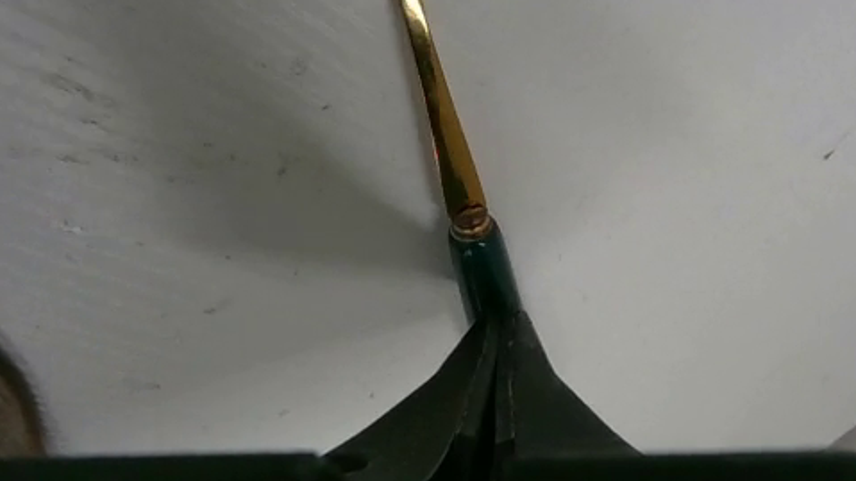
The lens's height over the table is 10.1 centimeters.
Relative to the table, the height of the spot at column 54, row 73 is 0.0 centimeters.
